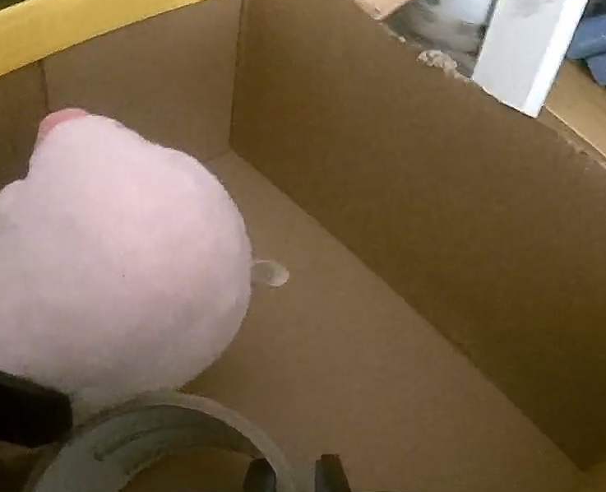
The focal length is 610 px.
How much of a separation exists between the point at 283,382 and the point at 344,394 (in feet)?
0.077

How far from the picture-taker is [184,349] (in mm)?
154

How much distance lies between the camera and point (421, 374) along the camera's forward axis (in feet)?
0.762

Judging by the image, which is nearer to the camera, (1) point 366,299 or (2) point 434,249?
(2) point 434,249

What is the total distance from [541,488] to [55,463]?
17.0 centimetres

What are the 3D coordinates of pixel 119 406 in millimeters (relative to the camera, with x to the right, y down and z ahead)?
(-48, 41, 150)

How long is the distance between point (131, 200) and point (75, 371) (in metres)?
0.044

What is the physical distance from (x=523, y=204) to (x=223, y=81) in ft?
0.482

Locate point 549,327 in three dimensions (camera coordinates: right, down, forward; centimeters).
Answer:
(8.4, 2.6, 19.6)

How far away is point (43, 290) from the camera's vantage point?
13.7 cm

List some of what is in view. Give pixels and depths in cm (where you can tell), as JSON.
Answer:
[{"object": "box", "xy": [474, 239], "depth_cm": 20.7}, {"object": "pig", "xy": [113, 280], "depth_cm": 14.1}, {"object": "clear tape roll", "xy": [145, 428]}]

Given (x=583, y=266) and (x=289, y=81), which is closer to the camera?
(x=583, y=266)

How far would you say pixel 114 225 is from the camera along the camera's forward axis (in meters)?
0.143

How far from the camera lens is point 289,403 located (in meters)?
0.223

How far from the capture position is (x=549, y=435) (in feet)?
0.705

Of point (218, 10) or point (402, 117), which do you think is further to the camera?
point (218, 10)

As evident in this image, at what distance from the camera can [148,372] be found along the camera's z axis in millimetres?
151

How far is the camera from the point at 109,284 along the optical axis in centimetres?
14.0
